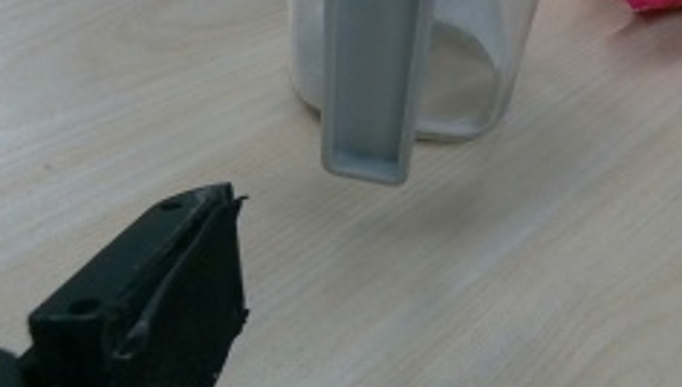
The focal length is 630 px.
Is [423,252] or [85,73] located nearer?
[423,252]

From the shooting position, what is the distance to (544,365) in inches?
6.04

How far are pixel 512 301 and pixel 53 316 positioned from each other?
12.5cm

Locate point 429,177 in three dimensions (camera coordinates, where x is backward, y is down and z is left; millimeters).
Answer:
(-193, -5, -28)

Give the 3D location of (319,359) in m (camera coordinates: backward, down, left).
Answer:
(-0.155, 0.040, 0.005)

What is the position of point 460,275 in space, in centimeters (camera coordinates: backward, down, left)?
(-17.0, 2.3, -3.3)

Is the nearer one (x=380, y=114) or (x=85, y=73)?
(x=380, y=114)

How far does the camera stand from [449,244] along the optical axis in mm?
177

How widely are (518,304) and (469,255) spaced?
2.0cm

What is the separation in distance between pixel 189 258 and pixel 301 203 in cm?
10.5

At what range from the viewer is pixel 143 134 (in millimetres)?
202

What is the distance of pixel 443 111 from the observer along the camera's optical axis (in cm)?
18.7

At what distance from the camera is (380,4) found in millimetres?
132

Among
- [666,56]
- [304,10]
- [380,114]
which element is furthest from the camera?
[666,56]

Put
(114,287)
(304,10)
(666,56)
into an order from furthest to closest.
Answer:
1. (666,56)
2. (304,10)
3. (114,287)

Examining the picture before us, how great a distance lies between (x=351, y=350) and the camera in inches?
6.15

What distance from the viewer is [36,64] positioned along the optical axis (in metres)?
0.22

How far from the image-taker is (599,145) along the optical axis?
20.4 cm

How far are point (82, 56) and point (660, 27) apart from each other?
0.745ft

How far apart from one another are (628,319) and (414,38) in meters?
0.10

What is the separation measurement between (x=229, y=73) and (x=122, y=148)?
4.5 centimetres

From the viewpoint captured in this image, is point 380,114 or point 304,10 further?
point 304,10

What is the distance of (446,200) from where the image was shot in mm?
187
